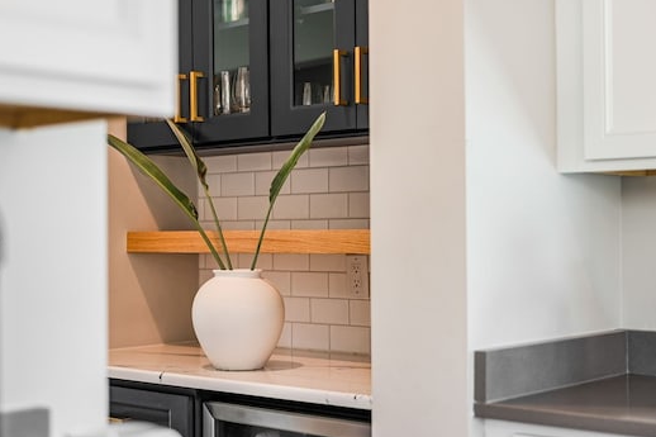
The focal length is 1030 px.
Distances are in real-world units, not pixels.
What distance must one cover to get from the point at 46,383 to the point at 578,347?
1653 millimetres

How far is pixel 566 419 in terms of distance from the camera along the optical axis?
2.18 metres

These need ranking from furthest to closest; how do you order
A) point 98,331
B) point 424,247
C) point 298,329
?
point 298,329, point 424,247, point 98,331

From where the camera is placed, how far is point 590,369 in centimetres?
267

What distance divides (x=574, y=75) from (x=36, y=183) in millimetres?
1627

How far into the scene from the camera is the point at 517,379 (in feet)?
7.82

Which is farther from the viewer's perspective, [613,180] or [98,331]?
[613,180]

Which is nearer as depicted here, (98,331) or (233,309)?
(98,331)

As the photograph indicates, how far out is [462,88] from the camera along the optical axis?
2282mm

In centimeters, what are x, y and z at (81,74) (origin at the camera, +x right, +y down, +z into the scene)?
(-26, -15, 106)

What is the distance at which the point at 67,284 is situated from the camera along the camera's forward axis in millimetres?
1336

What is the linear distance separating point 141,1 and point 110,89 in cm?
11

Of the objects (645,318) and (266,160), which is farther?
(266,160)

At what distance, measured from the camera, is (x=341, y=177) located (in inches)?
127

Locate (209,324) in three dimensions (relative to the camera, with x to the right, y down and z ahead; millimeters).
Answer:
(-324, 291, 2813)

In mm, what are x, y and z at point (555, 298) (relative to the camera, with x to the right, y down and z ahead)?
(566, 199, 2582)

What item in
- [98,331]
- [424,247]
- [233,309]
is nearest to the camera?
[98,331]

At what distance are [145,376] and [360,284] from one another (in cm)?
73

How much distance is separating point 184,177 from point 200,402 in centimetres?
108

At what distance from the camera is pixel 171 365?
298 centimetres

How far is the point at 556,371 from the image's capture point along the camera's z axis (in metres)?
2.53

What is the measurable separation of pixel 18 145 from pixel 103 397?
13.6 inches

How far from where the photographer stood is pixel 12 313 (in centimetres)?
128
